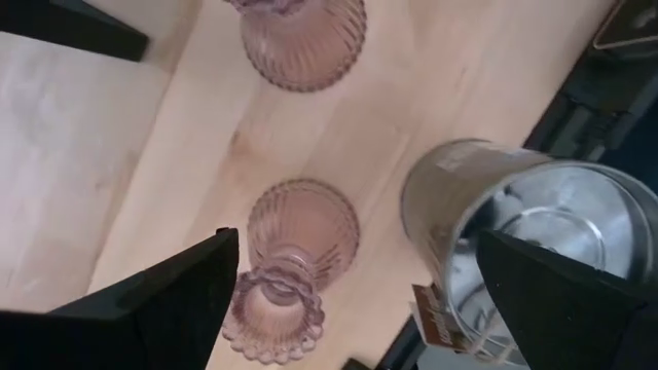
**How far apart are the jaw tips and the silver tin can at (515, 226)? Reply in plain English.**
The distance separating the silver tin can at (515, 226) from the fingertips is 56 mm.

